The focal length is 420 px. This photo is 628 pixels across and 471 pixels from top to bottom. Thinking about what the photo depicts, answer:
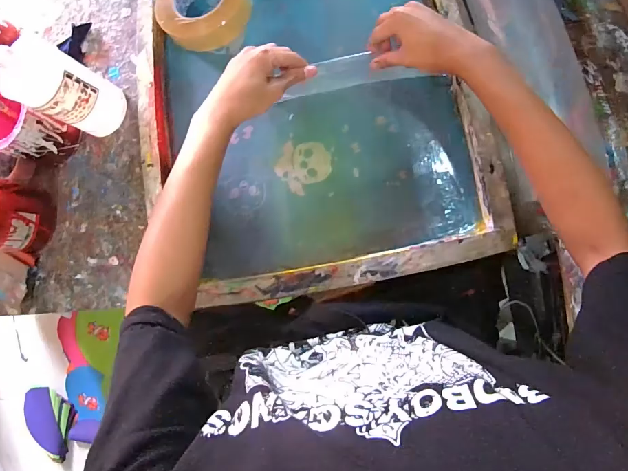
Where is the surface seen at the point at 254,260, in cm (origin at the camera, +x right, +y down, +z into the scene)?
(-7.6, 3.3, 54.5)

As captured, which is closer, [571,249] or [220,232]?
[571,249]

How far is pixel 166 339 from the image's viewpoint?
1.148ft

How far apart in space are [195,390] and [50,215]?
435 mm

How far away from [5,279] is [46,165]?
0.216 meters

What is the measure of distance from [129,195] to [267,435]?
0.440 m

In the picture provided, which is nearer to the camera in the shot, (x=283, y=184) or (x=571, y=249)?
(x=571, y=249)

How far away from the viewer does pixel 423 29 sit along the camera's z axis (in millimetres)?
397

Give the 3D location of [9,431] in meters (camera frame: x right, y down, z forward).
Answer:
(-1.194, 0.820, 1.225)

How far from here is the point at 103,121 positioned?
56.5cm

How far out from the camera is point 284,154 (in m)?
0.536

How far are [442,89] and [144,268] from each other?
42.1 cm

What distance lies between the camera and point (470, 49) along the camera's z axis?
384 mm

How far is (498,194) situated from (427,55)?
0.186 m

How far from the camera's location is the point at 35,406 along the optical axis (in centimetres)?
120.5

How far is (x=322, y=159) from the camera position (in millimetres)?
532

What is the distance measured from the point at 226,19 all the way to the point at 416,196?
35.0 centimetres

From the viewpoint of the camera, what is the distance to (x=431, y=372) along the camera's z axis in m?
0.303

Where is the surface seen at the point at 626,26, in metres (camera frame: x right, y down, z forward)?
(0.499, -0.314, 0.470)

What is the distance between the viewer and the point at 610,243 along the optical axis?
0.320 metres
